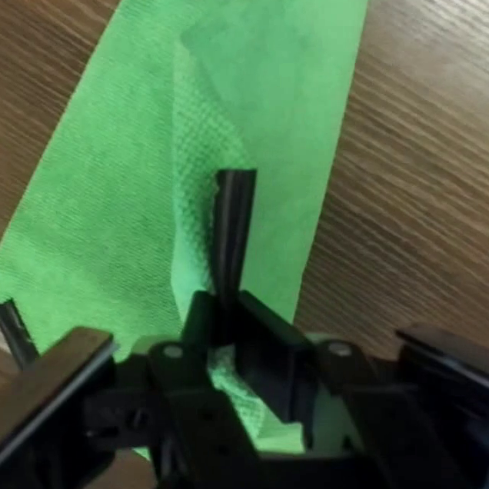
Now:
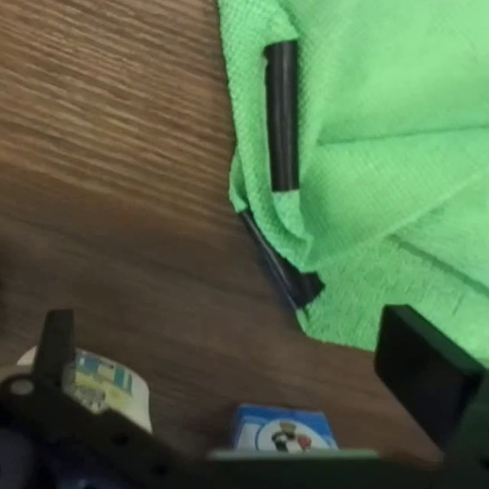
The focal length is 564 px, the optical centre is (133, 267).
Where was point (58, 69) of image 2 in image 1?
out of view
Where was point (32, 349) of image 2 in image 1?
out of view
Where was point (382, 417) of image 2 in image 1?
hidden
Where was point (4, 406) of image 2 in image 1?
on the gripper
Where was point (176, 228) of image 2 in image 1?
out of view
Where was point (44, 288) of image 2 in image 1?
out of view
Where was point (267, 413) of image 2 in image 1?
out of view
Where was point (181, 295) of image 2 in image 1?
out of view
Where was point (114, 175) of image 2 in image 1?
out of view
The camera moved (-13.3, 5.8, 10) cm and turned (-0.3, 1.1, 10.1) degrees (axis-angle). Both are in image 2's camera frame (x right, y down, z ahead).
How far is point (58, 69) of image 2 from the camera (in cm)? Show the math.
Same point in image 1: out of view, so can't triangulate
Estimated depth ≈ 20.0 cm
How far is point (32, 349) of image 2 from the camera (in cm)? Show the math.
Same point in image 1: out of view, so can't triangulate
Estimated depth ≈ 24.3 cm
